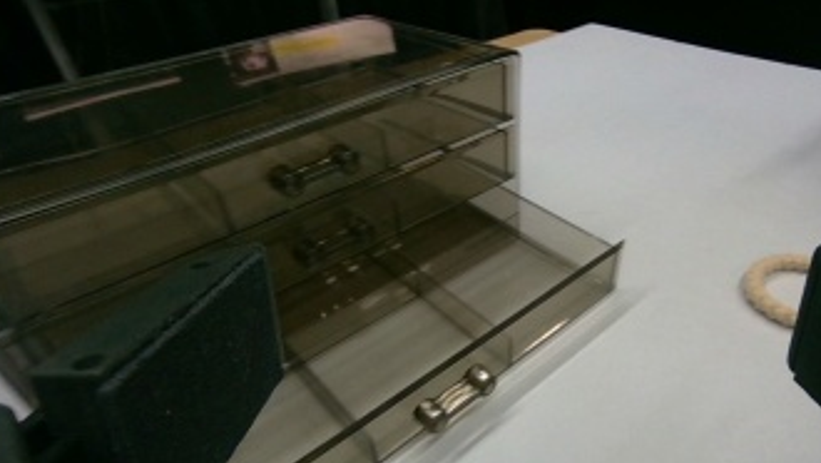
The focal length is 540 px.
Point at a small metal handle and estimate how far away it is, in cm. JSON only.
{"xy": [439, 409], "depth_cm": 20.1}
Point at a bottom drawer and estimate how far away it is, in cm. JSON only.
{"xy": [478, 282], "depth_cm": 28.8}
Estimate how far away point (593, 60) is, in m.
0.585
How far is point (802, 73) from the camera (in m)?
0.527
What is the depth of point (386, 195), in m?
0.243
